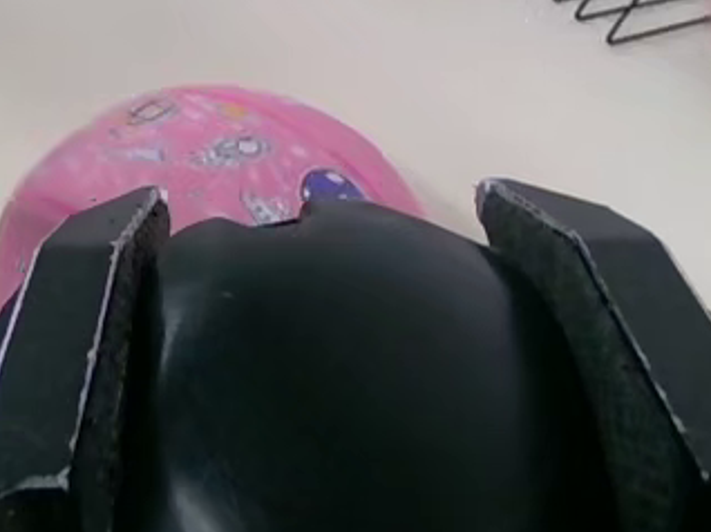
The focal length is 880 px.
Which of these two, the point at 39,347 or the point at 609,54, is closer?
the point at 39,347

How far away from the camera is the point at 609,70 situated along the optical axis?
61.0 centimetres

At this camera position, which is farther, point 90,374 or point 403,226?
point 403,226

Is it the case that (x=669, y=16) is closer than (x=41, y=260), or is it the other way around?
(x=41, y=260)

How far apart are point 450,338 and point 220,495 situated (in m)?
0.023

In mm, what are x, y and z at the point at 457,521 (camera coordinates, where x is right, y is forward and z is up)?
(7, 67, -18)

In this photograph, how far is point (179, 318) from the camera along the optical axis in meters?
0.075

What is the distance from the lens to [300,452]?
0.068m

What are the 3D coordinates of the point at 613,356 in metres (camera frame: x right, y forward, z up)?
(0.019, 0.071, -0.007)

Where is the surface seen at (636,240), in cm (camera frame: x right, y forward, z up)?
(2.3, 7.8, 0.2)

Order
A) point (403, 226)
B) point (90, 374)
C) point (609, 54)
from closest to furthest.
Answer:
1. point (90, 374)
2. point (403, 226)
3. point (609, 54)

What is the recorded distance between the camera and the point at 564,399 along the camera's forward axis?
0.246 ft

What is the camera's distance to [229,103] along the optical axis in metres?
0.313

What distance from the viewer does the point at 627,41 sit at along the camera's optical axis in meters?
0.634

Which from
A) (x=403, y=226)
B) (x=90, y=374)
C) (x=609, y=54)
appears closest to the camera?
(x=90, y=374)

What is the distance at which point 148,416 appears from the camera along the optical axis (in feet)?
0.232

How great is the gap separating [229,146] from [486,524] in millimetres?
240

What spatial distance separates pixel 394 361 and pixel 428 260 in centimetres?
1.3

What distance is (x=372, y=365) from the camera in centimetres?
7.2

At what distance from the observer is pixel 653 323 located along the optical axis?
70 mm

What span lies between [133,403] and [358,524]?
0.067 ft

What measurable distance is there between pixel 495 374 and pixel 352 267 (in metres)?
0.015

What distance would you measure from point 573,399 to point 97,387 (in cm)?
3.8
